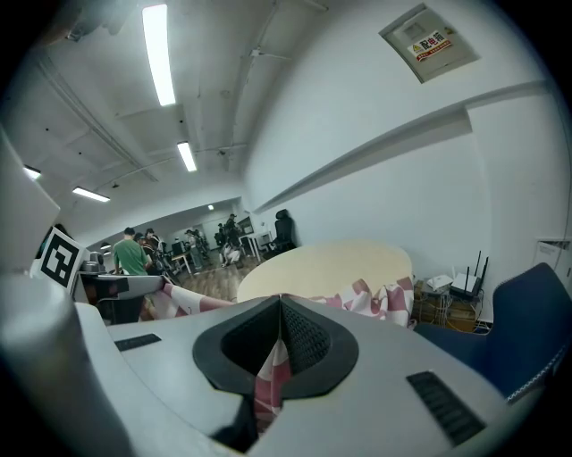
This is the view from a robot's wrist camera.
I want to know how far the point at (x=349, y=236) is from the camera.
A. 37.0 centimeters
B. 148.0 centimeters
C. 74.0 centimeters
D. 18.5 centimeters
B
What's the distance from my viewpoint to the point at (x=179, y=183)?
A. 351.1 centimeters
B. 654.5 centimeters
A
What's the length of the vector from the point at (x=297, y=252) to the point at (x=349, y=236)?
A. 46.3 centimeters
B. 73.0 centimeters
B
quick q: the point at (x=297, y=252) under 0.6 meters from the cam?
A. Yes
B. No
B
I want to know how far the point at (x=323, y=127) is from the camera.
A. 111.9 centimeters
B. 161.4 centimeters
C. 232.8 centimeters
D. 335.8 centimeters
A
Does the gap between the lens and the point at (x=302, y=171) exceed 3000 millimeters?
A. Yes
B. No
B
